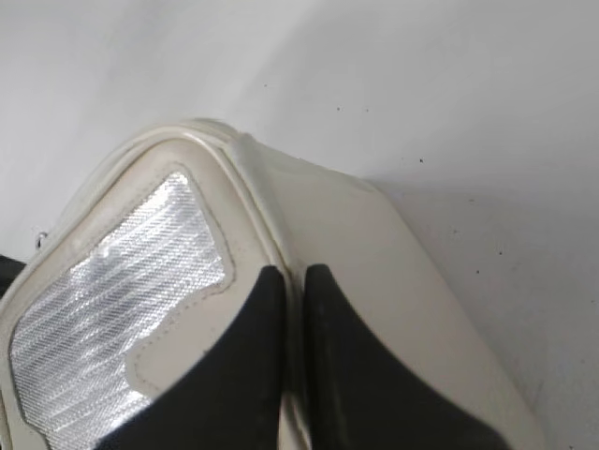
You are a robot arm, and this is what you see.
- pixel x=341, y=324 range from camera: 8.8 cm
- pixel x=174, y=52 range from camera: 36.8 cm
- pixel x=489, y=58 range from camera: 23.2 cm
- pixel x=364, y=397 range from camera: 6.6 cm
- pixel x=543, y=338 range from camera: 20.7 cm
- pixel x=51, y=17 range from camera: 48.5 cm
